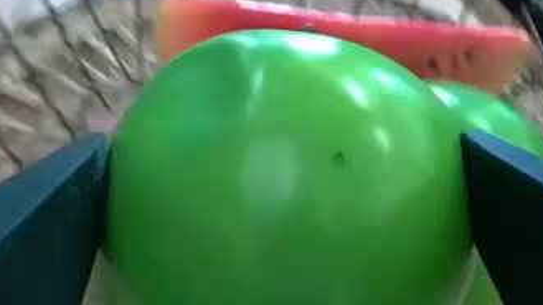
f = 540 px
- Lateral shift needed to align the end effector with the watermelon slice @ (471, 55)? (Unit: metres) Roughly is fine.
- right 0.07 metres
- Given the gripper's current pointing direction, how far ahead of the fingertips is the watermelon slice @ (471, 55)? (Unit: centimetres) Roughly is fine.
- roughly 8 centimetres
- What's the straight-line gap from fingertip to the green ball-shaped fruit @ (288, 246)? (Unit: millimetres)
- roughly 30 millimetres
